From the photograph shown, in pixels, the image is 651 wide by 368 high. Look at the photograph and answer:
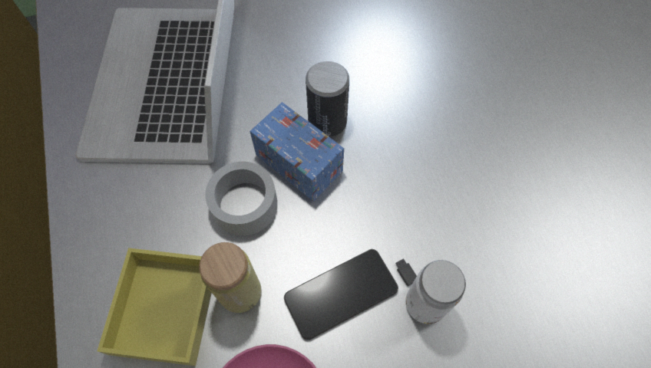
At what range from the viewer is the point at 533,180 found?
2.634ft

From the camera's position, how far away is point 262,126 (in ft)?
2.497

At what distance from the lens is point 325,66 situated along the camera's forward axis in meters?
0.752

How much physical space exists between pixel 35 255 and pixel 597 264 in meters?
1.134

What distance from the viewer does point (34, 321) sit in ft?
3.466

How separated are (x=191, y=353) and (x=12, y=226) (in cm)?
66.1

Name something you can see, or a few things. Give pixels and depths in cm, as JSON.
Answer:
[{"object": "can", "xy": [328, 96], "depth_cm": 73.3}, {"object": "phone", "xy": [340, 294], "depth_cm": 71.5}, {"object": "laptop", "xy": [159, 87], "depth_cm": 87.1}, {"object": "tray", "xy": [157, 308], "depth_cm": 71.2}]

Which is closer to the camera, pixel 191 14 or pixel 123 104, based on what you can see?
pixel 123 104

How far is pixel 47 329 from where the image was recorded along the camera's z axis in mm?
1106

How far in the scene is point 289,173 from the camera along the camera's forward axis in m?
0.773

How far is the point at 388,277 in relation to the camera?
726mm

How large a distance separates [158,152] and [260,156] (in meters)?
0.166

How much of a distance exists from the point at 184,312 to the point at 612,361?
0.593 meters

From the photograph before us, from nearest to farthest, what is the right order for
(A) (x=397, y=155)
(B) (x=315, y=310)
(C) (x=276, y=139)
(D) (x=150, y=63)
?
(B) (x=315, y=310)
(C) (x=276, y=139)
(A) (x=397, y=155)
(D) (x=150, y=63)

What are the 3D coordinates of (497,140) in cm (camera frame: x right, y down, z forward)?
(28.7, -7.2, 83.6)

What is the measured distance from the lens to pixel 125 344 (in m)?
0.691

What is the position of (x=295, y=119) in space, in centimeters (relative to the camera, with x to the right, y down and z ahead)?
(-4.5, -9.8, 76.6)

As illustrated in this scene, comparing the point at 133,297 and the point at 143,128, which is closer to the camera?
the point at 133,297
